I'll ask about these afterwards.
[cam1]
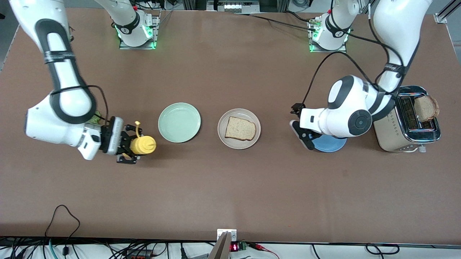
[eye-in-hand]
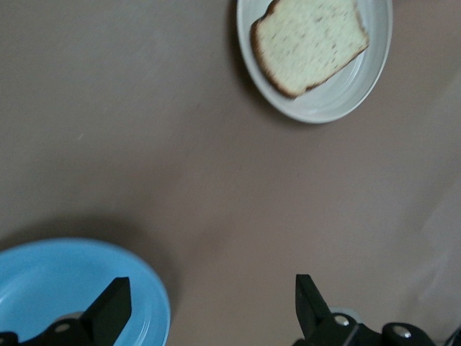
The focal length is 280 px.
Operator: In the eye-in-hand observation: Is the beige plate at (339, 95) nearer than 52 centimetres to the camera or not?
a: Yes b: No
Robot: a
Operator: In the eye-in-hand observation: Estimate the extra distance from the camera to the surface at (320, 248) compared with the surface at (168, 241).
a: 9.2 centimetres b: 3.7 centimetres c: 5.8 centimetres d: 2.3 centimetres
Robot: a
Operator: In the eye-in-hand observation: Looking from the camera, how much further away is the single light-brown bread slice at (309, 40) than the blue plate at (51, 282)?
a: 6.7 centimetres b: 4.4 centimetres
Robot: b
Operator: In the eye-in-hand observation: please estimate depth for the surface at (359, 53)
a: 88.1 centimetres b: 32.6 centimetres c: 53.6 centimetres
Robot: b
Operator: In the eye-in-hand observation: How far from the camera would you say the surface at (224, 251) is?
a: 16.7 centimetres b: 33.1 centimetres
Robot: b
